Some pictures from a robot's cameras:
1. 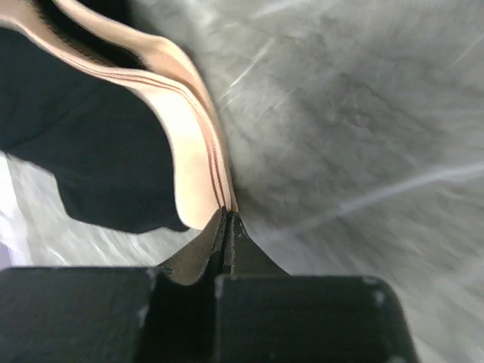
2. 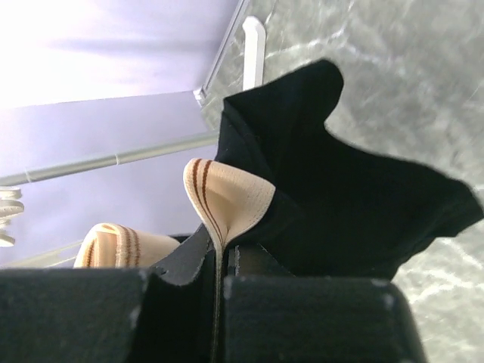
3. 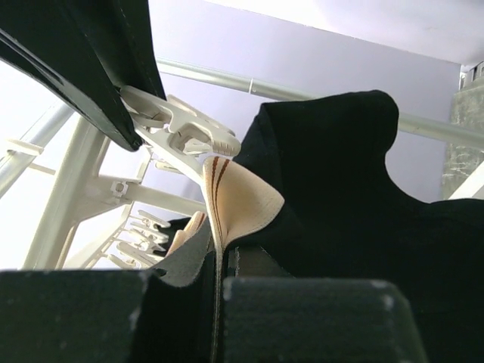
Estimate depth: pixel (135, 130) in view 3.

roughly 4.5 inches

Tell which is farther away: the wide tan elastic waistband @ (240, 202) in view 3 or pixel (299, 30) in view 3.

pixel (299, 30) in view 3

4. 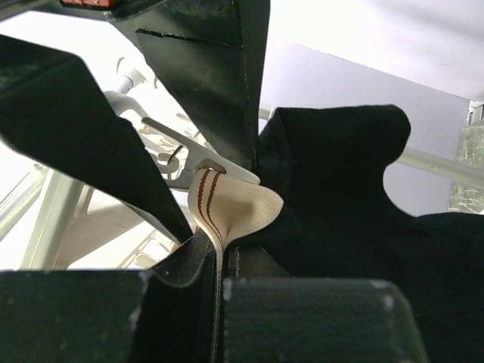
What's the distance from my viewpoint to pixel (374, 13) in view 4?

roughly 18.2 inches

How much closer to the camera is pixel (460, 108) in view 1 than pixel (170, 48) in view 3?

18.4 inches

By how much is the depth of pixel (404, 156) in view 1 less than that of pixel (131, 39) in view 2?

17.0 inches

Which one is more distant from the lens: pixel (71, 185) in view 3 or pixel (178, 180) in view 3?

pixel (178, 180) in view 3

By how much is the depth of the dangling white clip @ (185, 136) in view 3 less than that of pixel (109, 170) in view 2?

18.3 inches

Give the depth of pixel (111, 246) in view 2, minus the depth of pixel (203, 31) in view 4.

2.5 inches

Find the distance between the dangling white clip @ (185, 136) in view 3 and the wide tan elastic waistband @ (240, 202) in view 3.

roughly 1.4 inches

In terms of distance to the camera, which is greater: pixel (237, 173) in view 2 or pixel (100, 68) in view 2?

pixel (100, 68) in view 2

